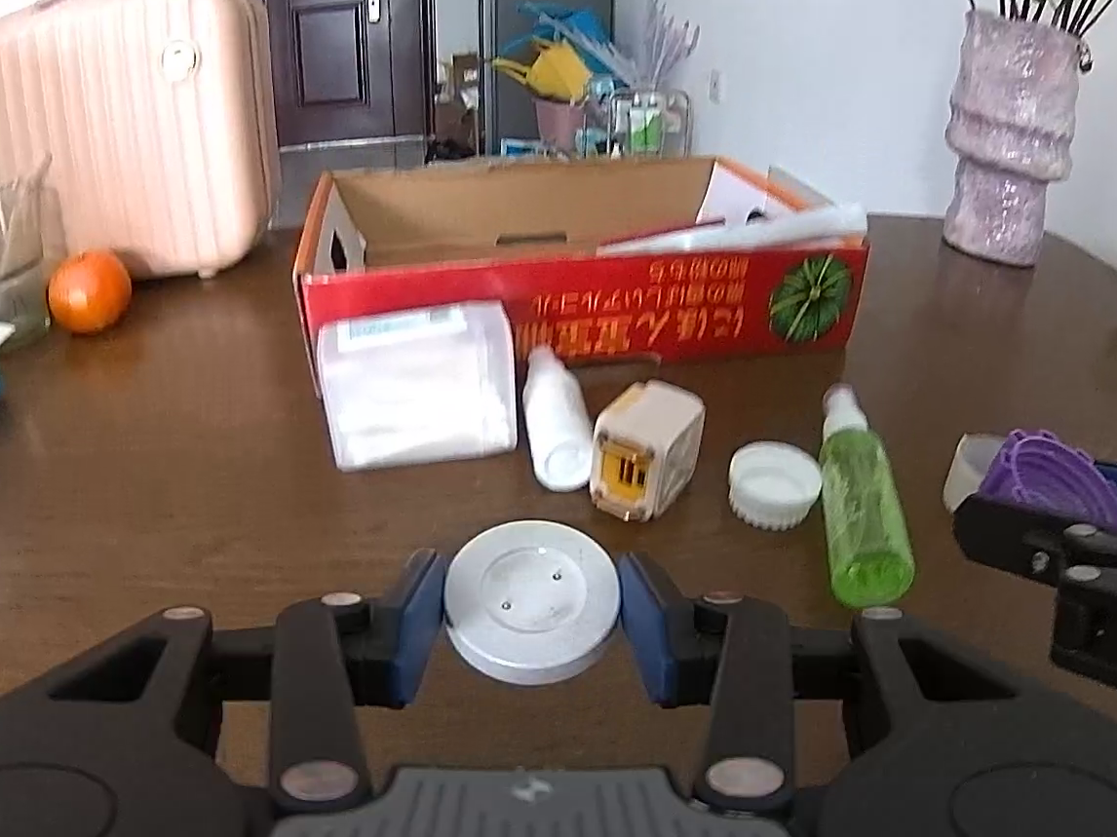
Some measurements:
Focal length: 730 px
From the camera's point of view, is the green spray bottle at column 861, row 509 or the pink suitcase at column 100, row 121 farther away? The pink suitcase
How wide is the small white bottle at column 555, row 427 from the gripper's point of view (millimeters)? 27 mm
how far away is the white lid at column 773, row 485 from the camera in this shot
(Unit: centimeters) 29.1 cm
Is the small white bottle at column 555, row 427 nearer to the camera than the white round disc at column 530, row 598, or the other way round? The white round disc
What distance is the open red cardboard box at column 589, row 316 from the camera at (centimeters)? 38.2 cm
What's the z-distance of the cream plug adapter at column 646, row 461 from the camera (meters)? 0.281 m
